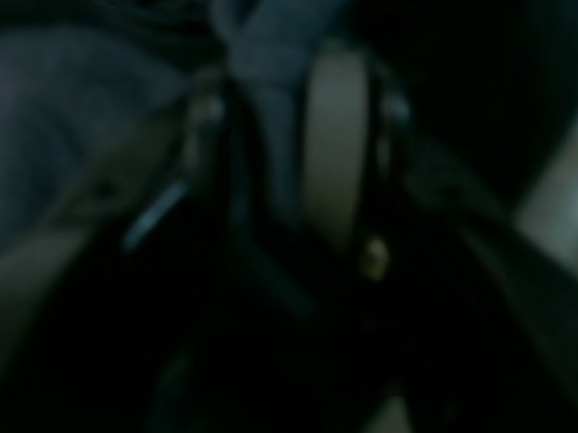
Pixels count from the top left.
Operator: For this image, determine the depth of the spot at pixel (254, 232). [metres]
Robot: 0.103 m.
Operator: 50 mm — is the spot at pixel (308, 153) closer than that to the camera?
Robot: no
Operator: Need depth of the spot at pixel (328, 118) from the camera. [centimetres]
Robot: It's 9.7 cm away.
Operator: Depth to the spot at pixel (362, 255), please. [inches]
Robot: Somewhere near 4.0 in.
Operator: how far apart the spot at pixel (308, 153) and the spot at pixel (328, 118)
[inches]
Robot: Straight line: 0.2 in.
